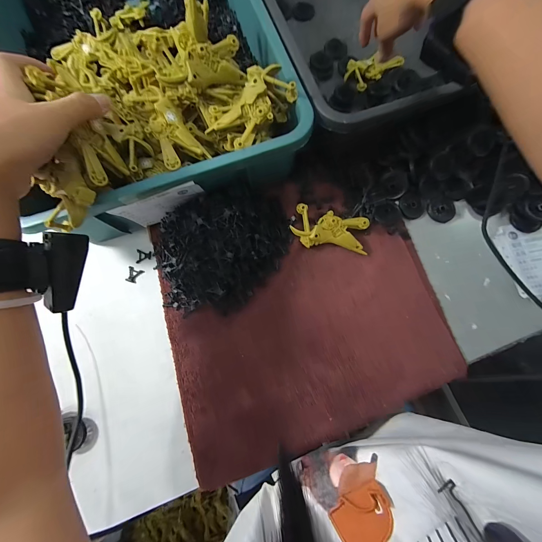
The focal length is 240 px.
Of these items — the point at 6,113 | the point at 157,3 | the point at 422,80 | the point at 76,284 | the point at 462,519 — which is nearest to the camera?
the point at 462,519

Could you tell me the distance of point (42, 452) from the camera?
0.566 feet

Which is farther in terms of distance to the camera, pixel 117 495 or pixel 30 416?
pixel 117 495

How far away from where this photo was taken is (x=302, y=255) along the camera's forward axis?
1.105 feet

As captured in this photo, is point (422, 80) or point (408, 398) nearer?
point (408, 398)

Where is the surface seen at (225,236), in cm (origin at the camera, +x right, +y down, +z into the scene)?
(-5.2, -4.0, 28.3)

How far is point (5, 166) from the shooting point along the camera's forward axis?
0.171 meters

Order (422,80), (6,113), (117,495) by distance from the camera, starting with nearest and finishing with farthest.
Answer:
(6,113) → (117,495) → (422,80)

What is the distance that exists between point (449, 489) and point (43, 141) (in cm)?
37.7

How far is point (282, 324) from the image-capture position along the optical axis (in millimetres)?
321

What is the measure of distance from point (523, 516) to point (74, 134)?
16.41 inches

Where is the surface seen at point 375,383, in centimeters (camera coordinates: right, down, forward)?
(13.0, 13.8, 30.0)

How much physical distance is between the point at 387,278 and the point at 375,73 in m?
0.340

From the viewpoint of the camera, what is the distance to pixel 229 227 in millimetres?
283

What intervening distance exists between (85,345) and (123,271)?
4.01 inches

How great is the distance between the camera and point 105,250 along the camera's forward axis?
346 mm

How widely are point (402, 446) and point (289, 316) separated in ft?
0.577

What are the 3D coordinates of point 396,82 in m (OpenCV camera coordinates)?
(0.203, -0.304, 0.388)

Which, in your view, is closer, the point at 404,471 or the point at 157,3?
the point at 404,471

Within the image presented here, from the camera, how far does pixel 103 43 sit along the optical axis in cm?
34.7

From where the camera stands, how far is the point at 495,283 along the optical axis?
1.051 feet

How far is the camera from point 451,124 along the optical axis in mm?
317

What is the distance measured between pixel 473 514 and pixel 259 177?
0.355 meters
